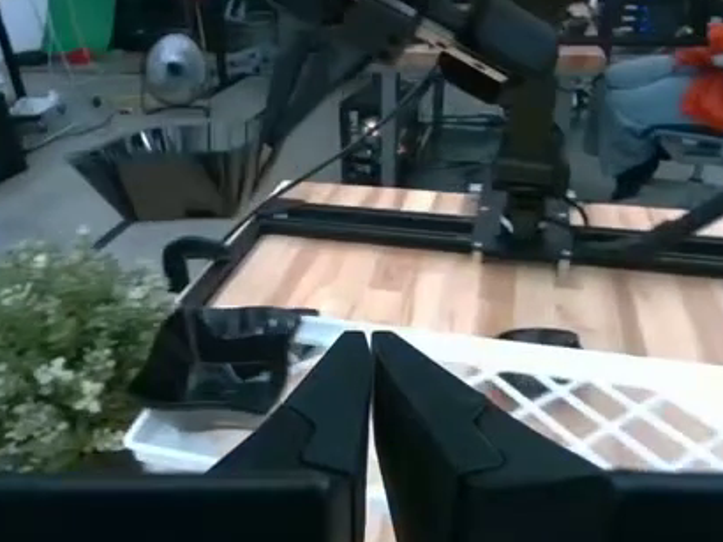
To bring the tool in line with the small potted plant at 41,353, nudge it left.
The remaining forward travel before the fingers are even with the small potted plant at 41,353 is 8.6 inches.
